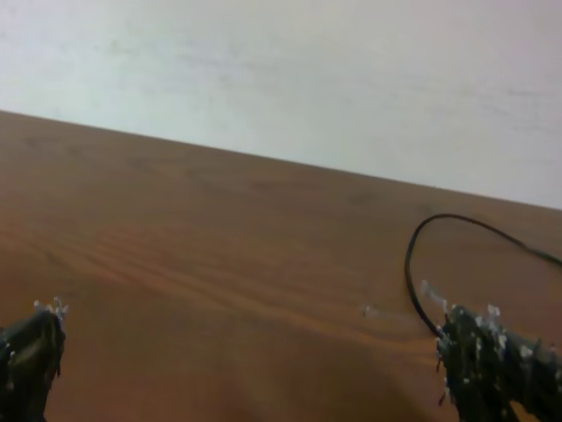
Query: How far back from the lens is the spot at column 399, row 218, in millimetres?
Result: I'd estimate 511 mm.
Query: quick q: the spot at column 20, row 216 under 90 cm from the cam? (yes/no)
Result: yes
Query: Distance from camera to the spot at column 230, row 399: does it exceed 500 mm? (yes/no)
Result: no
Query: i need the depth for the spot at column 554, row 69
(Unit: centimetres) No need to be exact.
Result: Estimated at 51 cm.
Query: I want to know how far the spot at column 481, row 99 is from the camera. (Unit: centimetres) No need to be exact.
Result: Roughly 54 cm from the viewpoint.
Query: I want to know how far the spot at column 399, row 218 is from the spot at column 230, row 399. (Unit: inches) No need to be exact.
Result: About 13 in.
